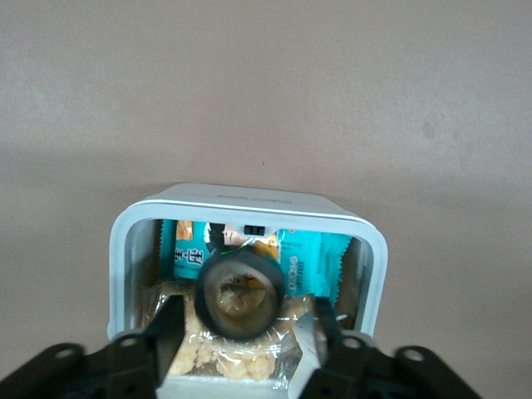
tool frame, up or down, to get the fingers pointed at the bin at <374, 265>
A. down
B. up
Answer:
B.
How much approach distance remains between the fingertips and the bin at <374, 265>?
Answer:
0.9 cm
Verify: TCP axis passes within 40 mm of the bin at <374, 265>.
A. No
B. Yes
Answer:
A.
